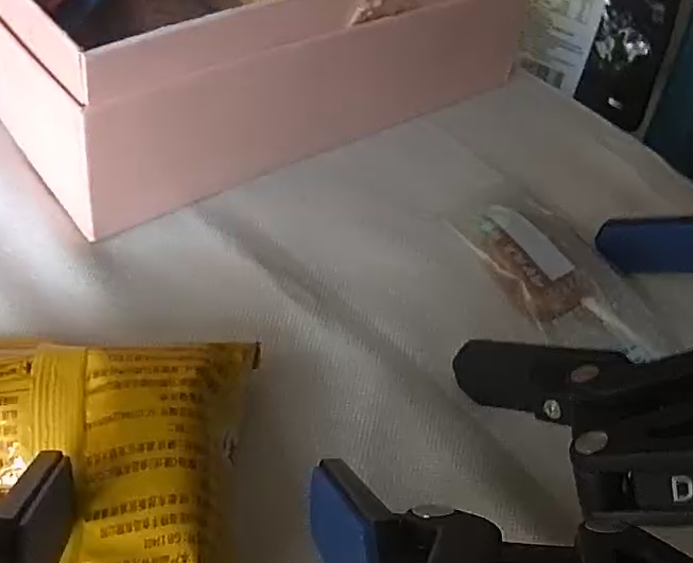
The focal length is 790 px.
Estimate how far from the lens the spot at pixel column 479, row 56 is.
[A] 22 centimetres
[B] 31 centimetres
B

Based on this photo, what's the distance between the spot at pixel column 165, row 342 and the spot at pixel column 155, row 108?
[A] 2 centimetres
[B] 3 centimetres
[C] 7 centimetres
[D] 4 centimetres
C

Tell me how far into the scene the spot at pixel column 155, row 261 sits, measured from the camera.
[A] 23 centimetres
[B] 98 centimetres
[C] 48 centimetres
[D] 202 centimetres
A

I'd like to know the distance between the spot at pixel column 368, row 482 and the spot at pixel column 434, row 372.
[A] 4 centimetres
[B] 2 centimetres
A

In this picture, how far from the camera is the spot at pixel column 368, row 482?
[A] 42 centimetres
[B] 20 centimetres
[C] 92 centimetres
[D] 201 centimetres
B

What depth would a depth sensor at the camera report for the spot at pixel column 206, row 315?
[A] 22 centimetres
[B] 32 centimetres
A

